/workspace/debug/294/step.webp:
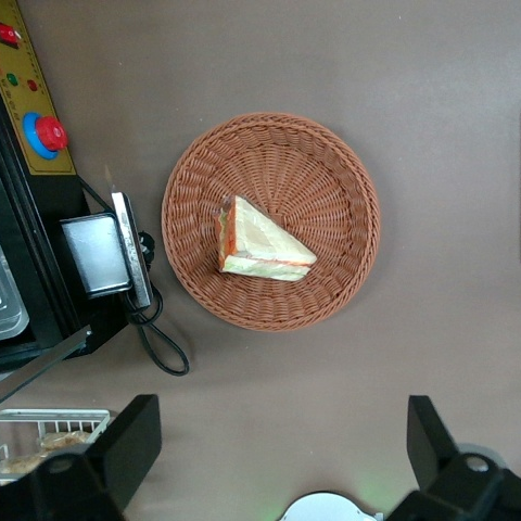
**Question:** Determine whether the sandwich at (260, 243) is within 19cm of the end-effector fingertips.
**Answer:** No

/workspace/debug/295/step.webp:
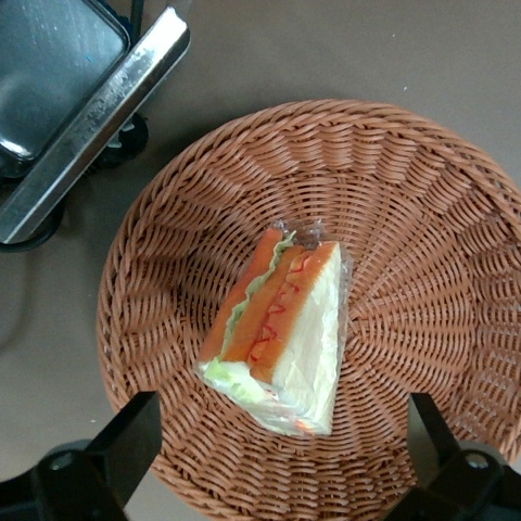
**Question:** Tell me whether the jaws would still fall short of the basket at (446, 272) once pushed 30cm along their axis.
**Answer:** No

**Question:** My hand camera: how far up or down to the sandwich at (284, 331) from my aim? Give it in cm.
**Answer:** up 1.4

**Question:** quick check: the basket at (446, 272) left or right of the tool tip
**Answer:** right

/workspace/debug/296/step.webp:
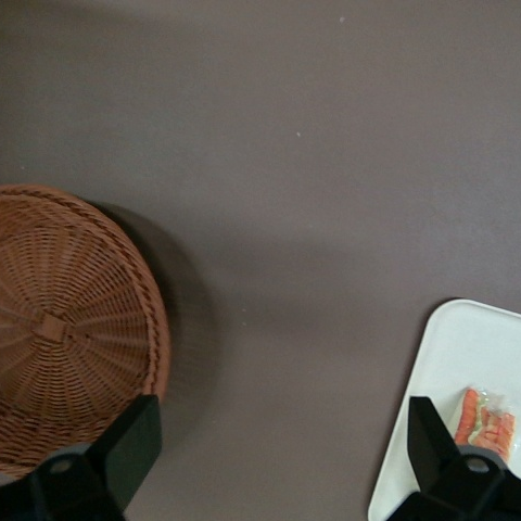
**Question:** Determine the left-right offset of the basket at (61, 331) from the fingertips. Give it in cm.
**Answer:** left 25.6

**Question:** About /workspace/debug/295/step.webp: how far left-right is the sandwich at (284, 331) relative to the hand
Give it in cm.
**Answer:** left 0.4

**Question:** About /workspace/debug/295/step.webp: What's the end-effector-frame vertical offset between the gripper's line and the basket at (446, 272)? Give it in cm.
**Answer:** up 2.5

